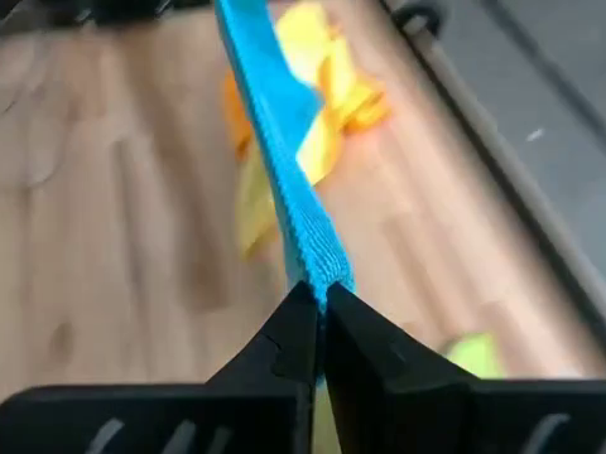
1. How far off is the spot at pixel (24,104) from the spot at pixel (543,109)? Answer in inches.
75.2in
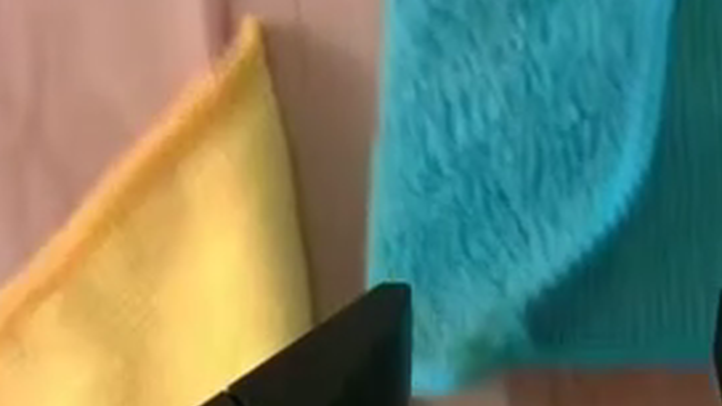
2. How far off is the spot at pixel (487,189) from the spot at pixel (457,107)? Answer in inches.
0.6in
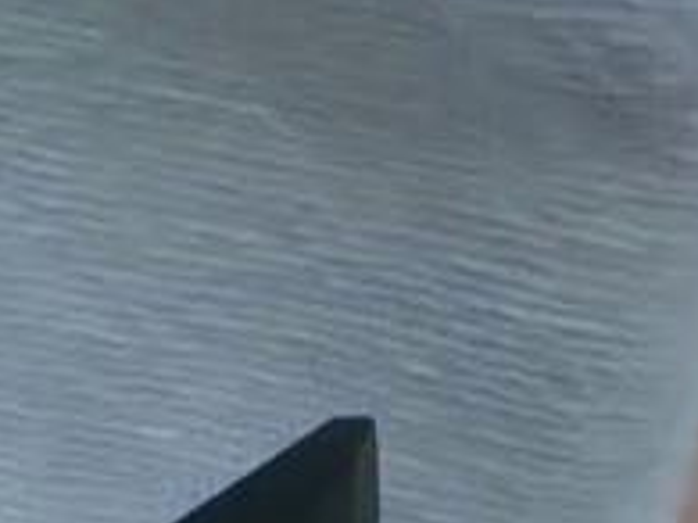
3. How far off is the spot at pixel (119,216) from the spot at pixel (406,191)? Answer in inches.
1.4in
